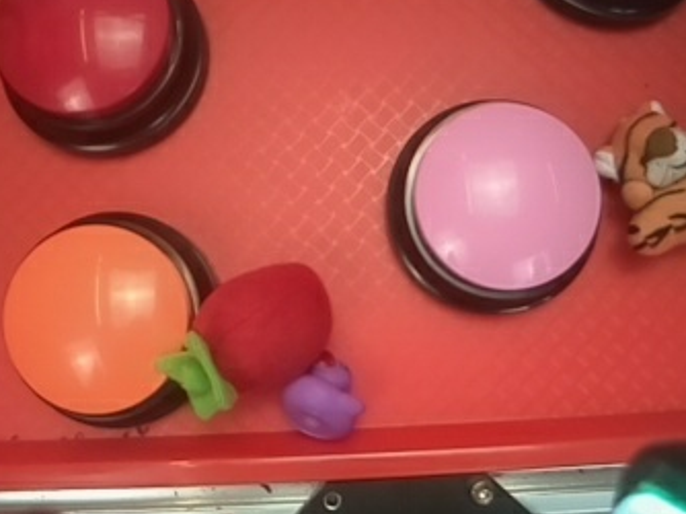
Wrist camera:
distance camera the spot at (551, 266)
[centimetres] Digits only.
25.8
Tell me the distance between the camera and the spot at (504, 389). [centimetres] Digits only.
28.4
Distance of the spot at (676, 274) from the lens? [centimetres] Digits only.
28.7
